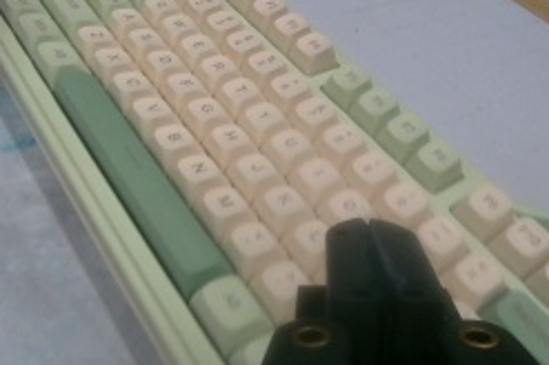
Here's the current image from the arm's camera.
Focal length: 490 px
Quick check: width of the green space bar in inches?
The width of the green space bar is 0.7 in.

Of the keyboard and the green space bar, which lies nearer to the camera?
The nearer to the camera, of the keyboard and the green space bar, is the green space bar.

